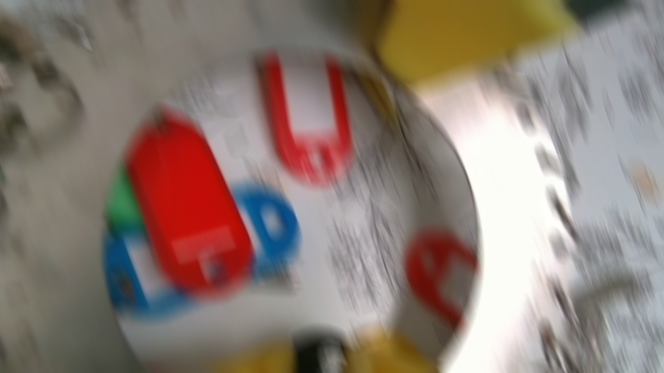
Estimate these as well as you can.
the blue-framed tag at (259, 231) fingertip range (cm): 4
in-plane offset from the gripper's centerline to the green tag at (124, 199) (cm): 4 to the left, 3 up
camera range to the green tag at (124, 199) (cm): 10
